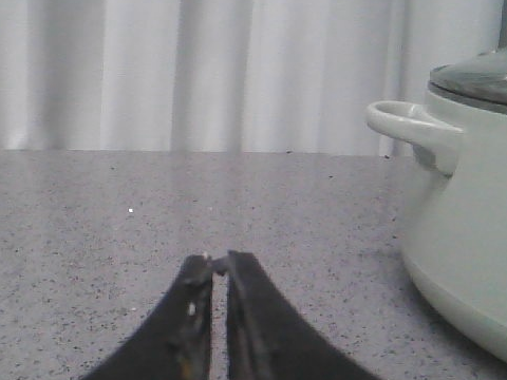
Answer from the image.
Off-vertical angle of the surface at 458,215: 5°
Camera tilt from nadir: 71°
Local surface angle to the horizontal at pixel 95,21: 89°
